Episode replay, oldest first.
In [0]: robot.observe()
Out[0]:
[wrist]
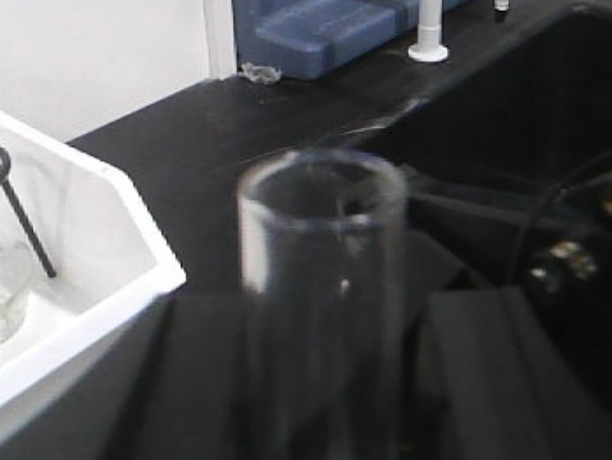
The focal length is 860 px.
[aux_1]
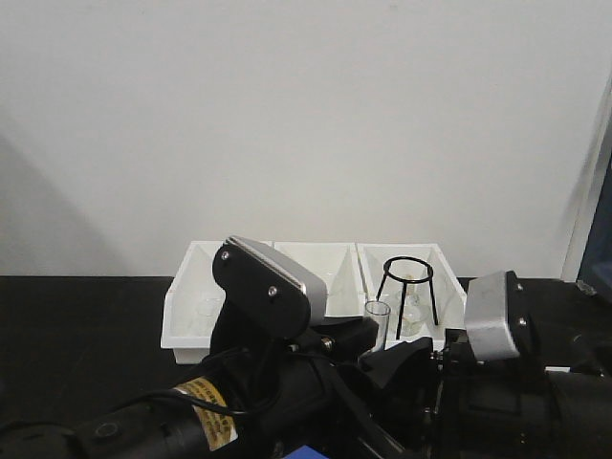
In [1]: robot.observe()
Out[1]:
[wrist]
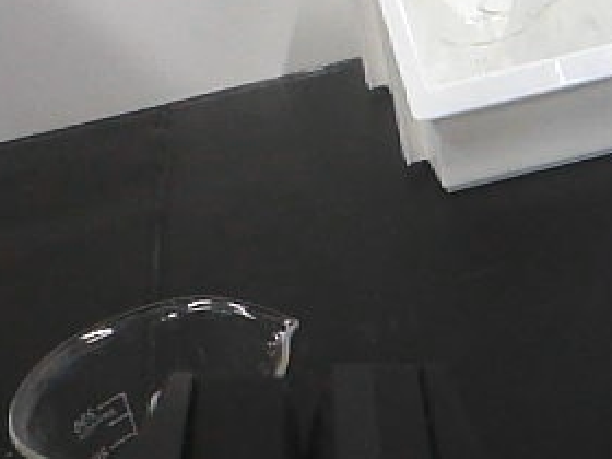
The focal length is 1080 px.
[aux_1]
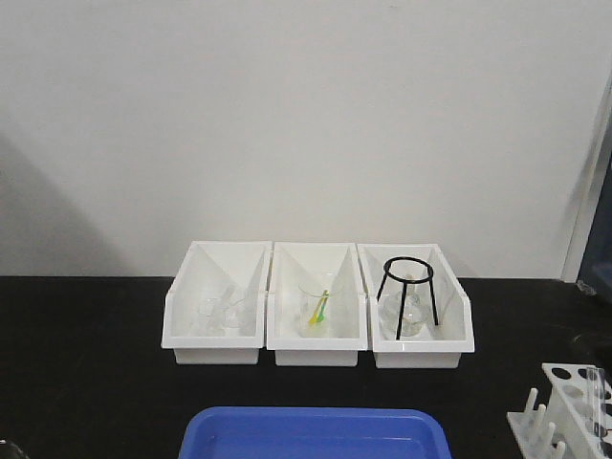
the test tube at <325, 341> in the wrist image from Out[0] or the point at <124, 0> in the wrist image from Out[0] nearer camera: test tube at <325, 341> in the wrist image from Out[0]
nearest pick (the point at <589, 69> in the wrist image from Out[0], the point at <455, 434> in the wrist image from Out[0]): point at <455, 434> in the wrist image from Out[0]
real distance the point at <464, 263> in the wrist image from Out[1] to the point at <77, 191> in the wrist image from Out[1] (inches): 11.4
